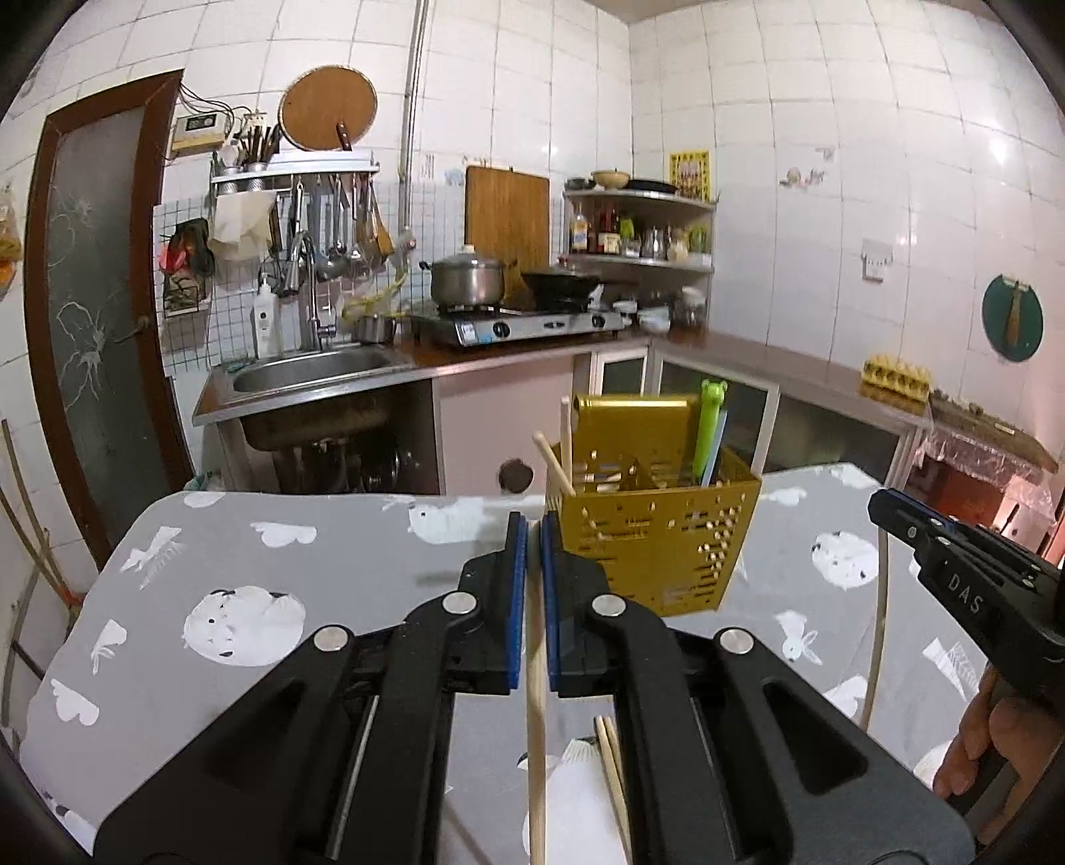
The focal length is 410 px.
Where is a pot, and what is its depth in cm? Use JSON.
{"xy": [466, 283], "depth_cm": 122.7}
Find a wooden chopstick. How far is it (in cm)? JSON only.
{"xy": [536, 732], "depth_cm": 9.4}
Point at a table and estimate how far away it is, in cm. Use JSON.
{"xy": [333, 566], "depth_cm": 33.9}
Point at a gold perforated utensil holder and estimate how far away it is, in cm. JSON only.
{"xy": [656, 539], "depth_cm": 27.3}
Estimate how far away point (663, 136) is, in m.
1.782
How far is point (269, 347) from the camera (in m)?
1.161
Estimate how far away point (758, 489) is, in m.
0.269
